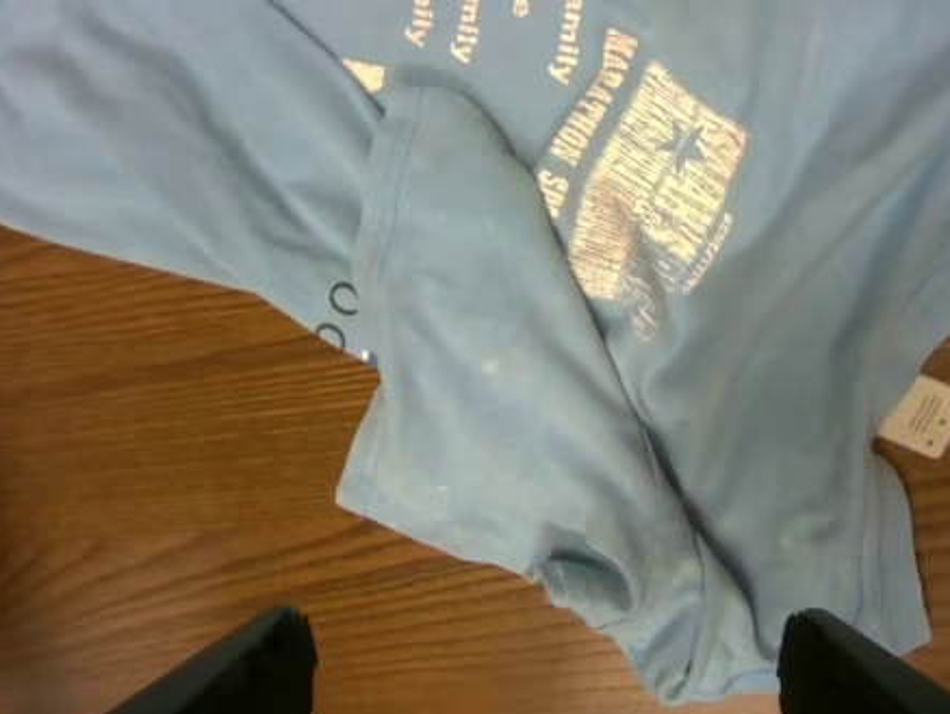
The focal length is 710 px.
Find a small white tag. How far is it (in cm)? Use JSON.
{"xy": [920, 426], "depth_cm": 25.6}
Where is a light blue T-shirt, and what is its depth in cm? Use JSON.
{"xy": [645, 218], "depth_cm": 26.7}
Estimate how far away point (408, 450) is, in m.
0.32
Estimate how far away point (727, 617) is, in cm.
28.2
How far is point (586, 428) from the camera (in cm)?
29.0
